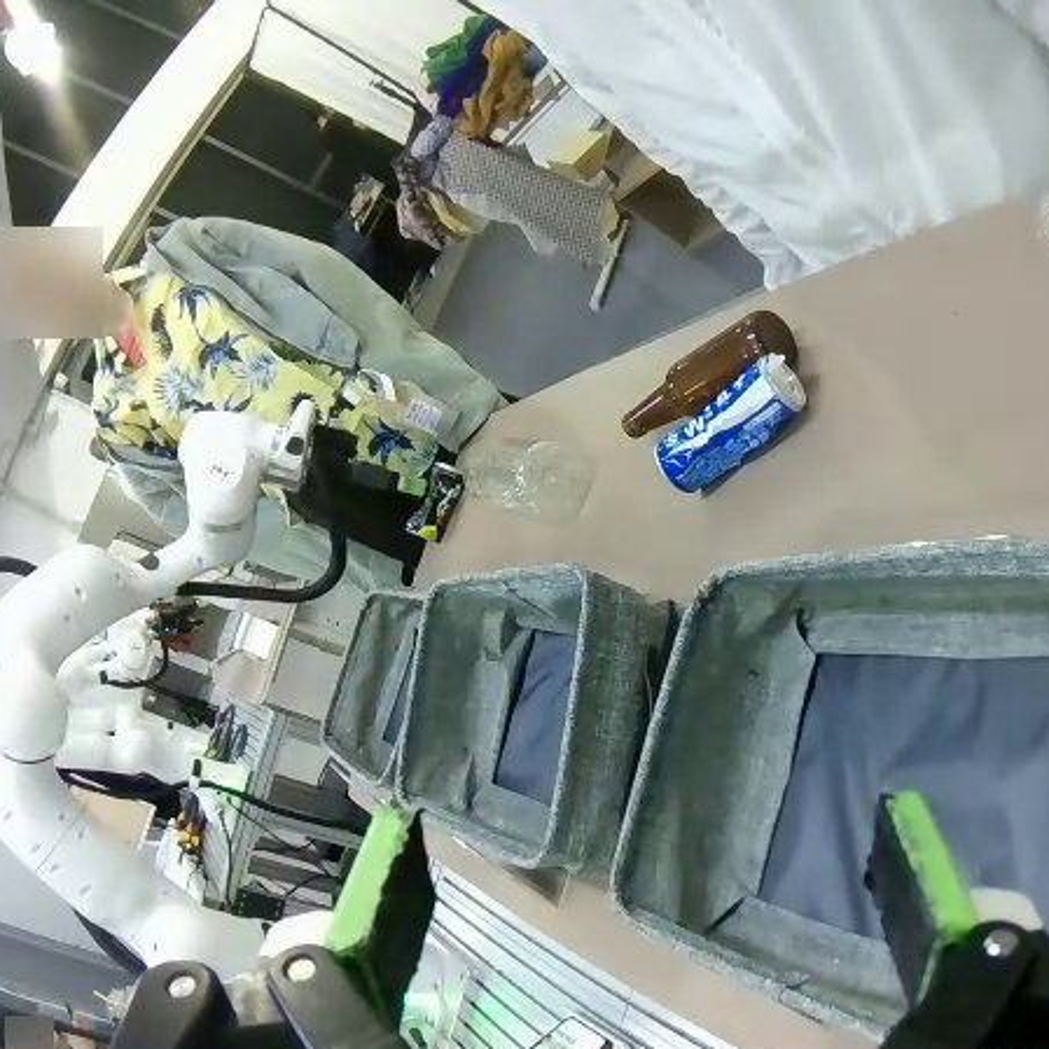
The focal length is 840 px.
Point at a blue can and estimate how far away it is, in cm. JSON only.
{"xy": [760, 403], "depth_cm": 61.3}
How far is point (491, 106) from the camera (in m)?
2.23
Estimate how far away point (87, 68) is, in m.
4.31
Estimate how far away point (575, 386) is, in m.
1.01
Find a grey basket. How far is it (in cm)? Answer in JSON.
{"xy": [480, 624], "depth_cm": 83.0}
